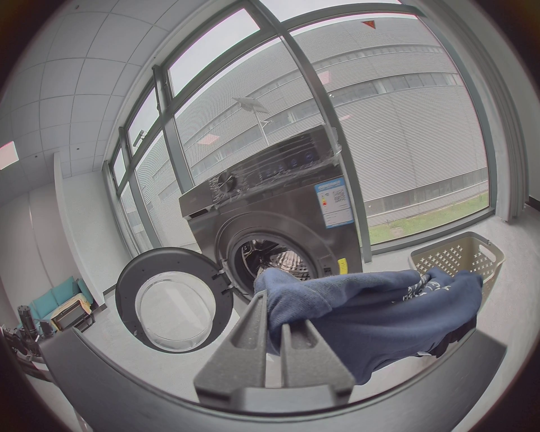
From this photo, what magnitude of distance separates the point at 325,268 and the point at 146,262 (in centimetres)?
56.8

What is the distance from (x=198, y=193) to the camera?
1.549ft

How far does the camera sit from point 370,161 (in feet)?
2.804

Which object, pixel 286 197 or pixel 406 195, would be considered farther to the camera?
pixel 406 195

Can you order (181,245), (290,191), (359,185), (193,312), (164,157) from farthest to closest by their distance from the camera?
(181,245) > (164,157) > (359,185) > (193,312) > (290,191)

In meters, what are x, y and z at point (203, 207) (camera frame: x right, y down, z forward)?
(-0.231, -0.024, 0.468)

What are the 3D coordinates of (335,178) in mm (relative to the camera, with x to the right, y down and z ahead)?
(140, -81, 302)

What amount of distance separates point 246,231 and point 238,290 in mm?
310

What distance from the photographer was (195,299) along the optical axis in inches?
16.99

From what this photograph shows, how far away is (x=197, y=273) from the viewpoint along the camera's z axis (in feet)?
1.547

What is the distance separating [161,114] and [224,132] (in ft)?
3.052

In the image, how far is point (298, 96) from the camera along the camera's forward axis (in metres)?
0.881

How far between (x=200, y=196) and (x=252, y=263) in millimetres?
396

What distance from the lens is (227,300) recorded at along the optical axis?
1.704ft

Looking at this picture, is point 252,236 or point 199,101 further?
point 199,101

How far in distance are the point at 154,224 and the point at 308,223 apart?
110.84 inches

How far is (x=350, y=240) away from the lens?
1.086 ft

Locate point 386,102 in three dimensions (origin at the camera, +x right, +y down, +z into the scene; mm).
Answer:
(772, -761, 661)

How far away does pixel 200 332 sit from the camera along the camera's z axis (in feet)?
1.439

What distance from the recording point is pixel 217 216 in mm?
470

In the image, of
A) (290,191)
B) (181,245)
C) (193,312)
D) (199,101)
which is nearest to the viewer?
(290,191)

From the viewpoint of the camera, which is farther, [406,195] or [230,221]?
[406,195]

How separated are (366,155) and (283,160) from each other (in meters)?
0.861
